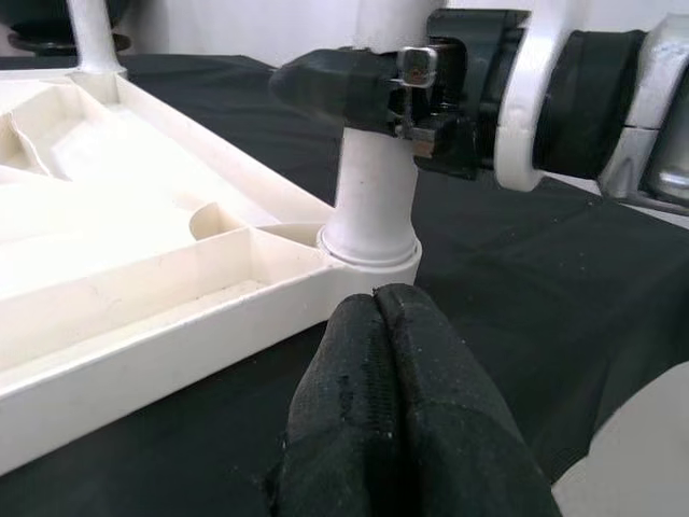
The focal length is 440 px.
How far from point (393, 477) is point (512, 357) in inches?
7.76

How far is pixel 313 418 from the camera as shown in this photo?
0.061 meters

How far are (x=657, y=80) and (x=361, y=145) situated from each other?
0.110 meters

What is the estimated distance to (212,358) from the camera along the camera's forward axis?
195 millimetres

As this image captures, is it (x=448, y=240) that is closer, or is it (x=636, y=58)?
(x=636, y=58)

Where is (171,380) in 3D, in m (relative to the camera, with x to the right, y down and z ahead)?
(-0.074, 0.052, 0.186)

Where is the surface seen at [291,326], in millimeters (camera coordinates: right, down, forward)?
(-27, 34, 219)

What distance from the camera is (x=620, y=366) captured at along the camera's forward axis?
0.266m

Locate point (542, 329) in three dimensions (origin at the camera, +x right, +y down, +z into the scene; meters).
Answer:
(0.115, 0.042, 0.257)

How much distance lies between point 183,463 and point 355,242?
12.3 centimetres

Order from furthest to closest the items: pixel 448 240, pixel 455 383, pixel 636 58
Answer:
pixel 448 240 > pixel 636 58 > pixel 455 383

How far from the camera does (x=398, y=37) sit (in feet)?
0.567

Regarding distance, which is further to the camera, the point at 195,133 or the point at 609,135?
the point at 195,133

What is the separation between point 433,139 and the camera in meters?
0.158

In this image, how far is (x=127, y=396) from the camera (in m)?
0.175

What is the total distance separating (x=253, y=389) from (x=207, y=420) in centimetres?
2.3

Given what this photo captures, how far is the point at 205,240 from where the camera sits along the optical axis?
0.227 meters

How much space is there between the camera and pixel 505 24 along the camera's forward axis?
0.144 metres

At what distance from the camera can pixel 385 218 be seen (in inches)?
8.62

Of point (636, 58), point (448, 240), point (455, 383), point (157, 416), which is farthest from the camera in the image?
point (448, 240)

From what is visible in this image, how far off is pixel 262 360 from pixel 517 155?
0.145m

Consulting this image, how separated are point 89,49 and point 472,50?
1.662 feet
